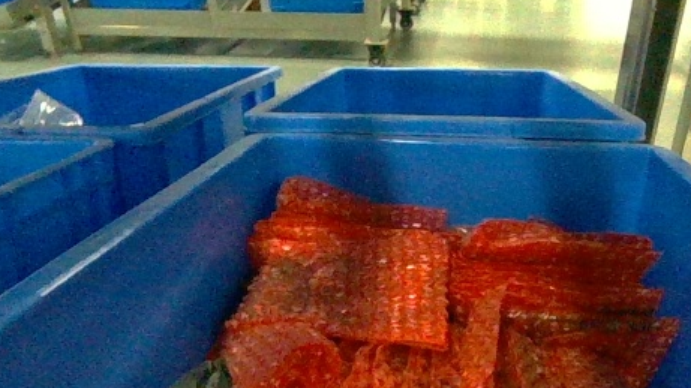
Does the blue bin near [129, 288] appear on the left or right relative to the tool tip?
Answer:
Confirmed: left.
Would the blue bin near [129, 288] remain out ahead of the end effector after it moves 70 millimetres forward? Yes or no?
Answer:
yes
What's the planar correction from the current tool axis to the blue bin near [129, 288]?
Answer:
You'd move 157 millimetres left and 105 millimetres down.
